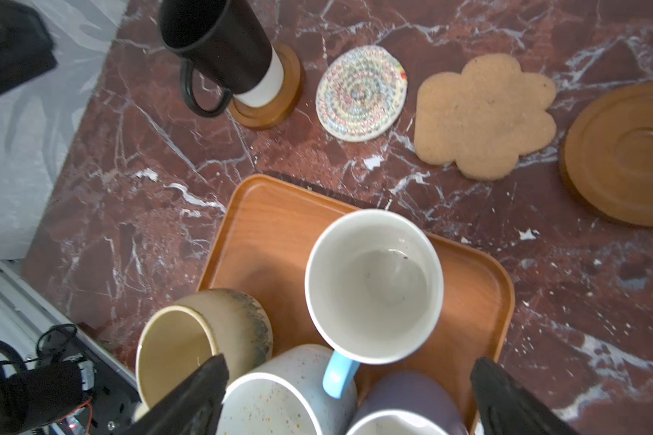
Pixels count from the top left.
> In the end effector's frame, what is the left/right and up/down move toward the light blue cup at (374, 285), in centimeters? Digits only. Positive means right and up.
(3.1, -7.3)
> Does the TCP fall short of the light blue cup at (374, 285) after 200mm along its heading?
No.
